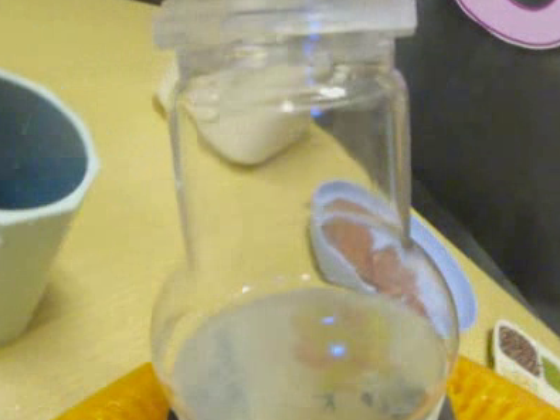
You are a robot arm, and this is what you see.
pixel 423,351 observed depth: 0.085 m
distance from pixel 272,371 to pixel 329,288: 0.021 m
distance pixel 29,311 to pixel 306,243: 0.172 m
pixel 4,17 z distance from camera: 0.443 m
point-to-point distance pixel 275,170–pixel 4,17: 0.555 m
